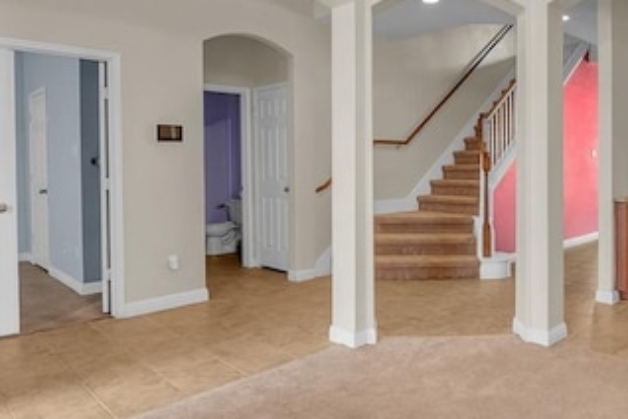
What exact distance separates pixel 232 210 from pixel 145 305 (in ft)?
10.8

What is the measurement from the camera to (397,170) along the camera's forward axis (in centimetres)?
686

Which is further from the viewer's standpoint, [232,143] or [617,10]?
[232,143]

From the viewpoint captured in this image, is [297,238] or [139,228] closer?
[139,228]

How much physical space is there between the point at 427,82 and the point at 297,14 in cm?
240

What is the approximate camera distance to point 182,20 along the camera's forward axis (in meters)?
4.82

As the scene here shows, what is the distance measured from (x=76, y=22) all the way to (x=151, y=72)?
24.5 inches

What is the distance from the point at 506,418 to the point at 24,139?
19.4 ft

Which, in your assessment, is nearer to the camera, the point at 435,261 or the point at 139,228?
the point at 139,228

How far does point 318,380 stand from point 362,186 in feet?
4.20

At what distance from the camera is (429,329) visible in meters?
3.99

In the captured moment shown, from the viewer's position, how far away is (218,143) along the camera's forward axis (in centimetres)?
847

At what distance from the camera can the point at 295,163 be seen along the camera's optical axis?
19.0ft

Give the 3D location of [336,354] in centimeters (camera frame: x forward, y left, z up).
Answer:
(359, -18, -93)

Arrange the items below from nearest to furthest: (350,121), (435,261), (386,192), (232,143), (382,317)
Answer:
(350,121), (382,317), (435,261), (386,192), (232,143)

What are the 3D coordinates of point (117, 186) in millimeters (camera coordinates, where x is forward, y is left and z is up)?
(4647, 1495, 198)

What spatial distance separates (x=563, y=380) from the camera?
292 cm

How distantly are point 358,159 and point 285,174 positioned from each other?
8.08ft

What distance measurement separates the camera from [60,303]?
5.23m

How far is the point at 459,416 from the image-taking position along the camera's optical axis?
8.57ft

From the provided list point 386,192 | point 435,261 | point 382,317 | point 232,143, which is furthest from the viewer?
point 232,143

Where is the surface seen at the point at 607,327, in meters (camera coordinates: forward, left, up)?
(3.80, -2.20, -0.88)

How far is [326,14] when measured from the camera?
5627 mm
